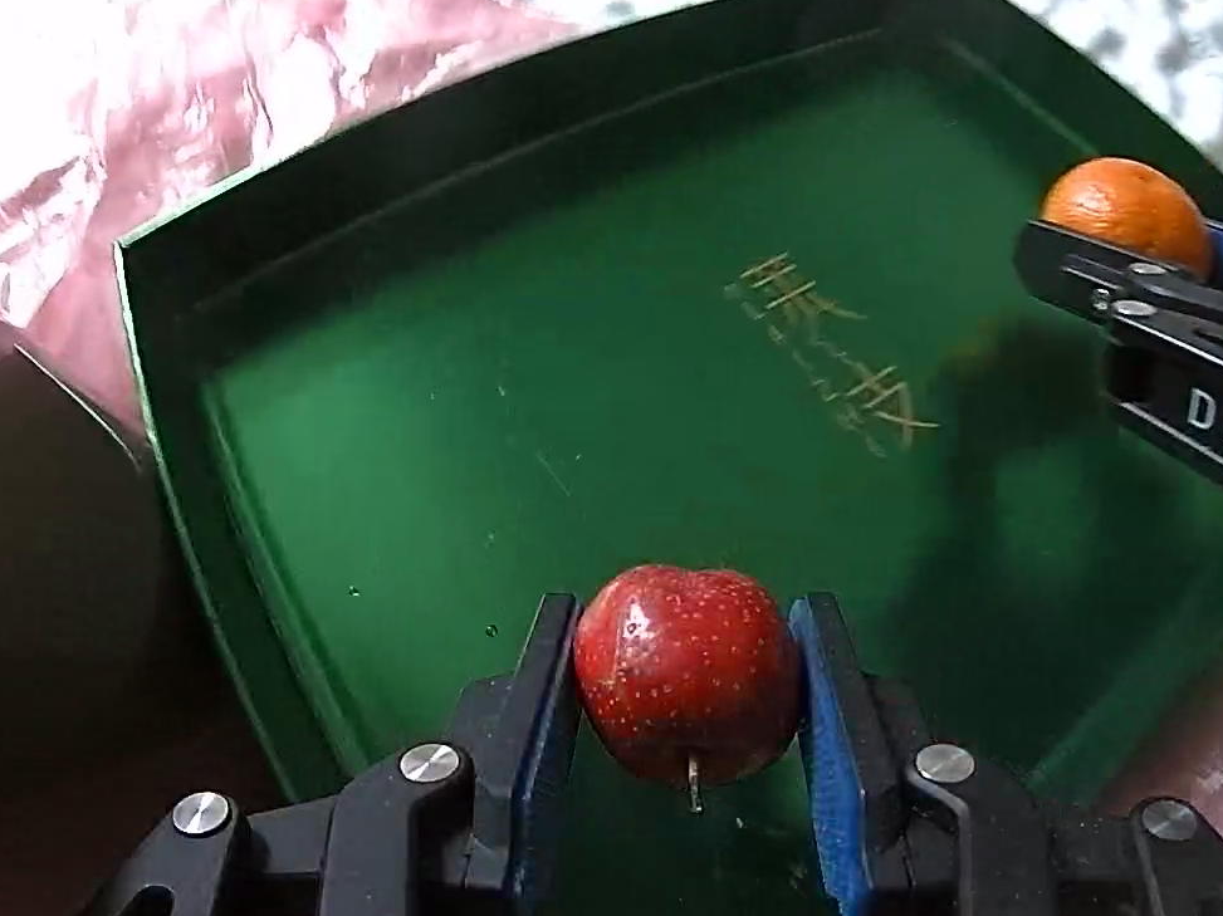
distance from camera to the small red apple? Measure in metres. Reply in plain English.
0.093 meters.
Is the small red apple small enough across to fit a 0.05 meters opening?
yes
